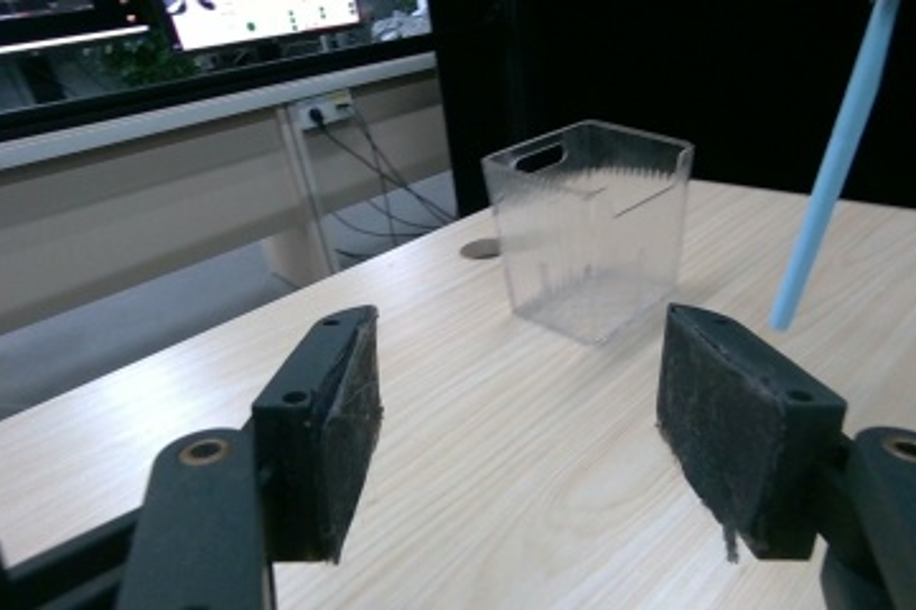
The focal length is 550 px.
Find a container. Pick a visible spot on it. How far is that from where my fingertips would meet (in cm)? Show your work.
Where the fingertips would meet: at (522, 342), depth ≈ 11.4 cm
Container: at (617, 174), depth ≈ 39.6 cm
Ahead = object depth - fingertip depth = 39.6 - 11.4 = 28.2 cm
Right of the fingertips ≈ 9.1 cm
Down from the fingertips ≈ -10.2 cm
Straight-line distance = sqrt(ahead^2 + right^2 + down^2) = sqrt(28.2^2 + 9.1^2 + (-10.2)^2) = 31.3 cm
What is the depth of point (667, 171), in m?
0.37
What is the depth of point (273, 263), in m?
2.01
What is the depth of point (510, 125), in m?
1.39
